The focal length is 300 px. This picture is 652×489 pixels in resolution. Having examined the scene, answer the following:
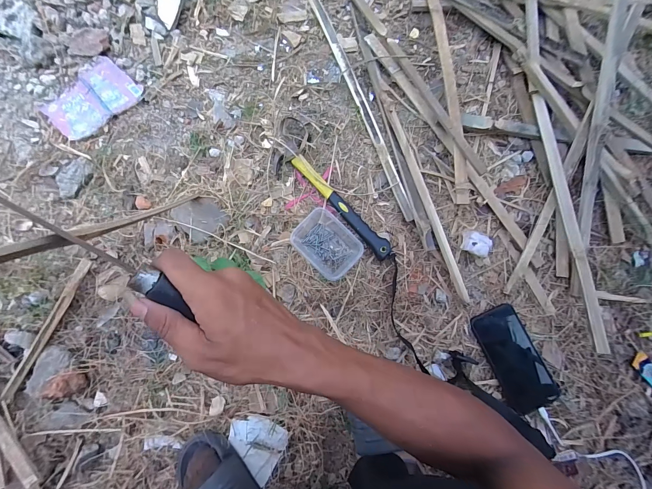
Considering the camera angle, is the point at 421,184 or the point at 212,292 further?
the point at 421,184

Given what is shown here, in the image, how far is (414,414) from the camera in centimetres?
25.2

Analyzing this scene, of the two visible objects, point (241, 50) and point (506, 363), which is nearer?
point (506, 363)

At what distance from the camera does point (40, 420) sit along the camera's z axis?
1.618 ft

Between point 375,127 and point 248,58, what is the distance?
0.909ft

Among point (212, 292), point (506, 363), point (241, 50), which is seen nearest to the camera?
point (212, 292)

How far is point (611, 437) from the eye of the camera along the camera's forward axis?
532 mm

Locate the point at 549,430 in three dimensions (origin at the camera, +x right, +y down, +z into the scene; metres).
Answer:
(0.371, 0.309, 0.506)

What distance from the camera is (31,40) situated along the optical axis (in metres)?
0.549

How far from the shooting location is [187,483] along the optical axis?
47.7 centimetres

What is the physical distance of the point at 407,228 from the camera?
1.781 feet

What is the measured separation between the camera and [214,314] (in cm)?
20.8

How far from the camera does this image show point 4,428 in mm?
468

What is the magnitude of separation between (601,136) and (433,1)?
38.5 centimetres

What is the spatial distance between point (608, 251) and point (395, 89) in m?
0.487

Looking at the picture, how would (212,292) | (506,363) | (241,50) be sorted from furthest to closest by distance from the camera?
1. (241,50)
2. (506,363)
3. (212,292)

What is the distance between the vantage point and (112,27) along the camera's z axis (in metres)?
0.572

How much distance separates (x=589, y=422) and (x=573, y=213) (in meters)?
0.361

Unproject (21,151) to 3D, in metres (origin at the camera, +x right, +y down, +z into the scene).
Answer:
(-0.543, -0.166, 0.544)

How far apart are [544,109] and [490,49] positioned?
0.165m

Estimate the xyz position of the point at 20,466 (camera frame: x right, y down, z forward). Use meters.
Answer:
(-0.465, 0.339, 0.464)

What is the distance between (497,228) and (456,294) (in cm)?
14.5
